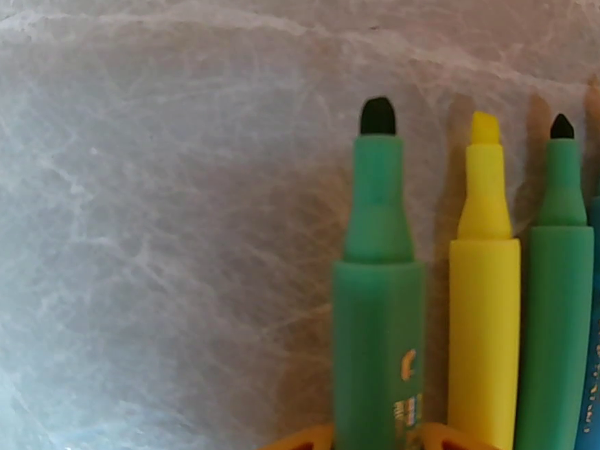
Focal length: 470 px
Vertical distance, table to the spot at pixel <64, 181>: 0 inches.
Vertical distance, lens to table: 4 inches.
